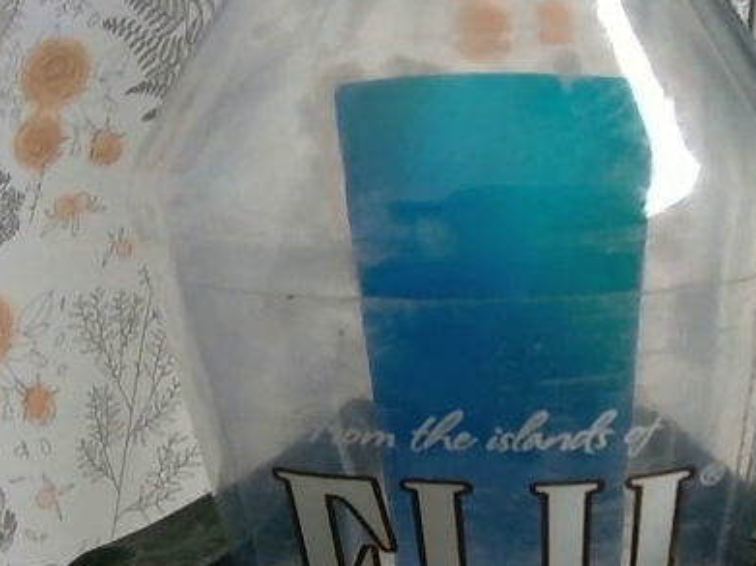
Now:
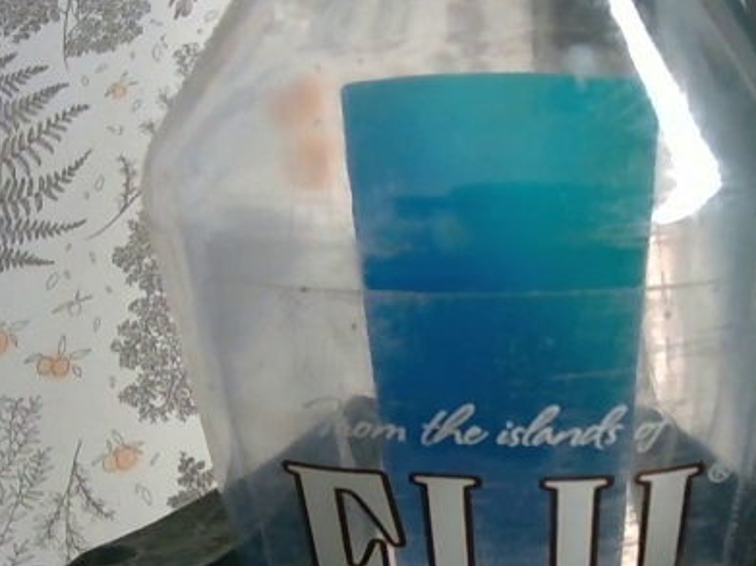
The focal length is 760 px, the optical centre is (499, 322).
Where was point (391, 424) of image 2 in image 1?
moved
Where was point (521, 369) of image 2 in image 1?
moved
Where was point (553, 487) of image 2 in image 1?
moved
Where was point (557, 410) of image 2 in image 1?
moved
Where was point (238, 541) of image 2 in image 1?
on the gripper
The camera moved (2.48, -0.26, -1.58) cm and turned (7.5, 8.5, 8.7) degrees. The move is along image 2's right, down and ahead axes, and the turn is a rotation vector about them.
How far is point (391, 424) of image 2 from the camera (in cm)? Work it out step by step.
Match in image 1: it moved, so can't triangulate
Estimated depth ≈ 5.5 cm
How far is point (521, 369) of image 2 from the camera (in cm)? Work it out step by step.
Match in image 1: it moved, so can't triangulate
Estimated depth ≈ 5.4 cm
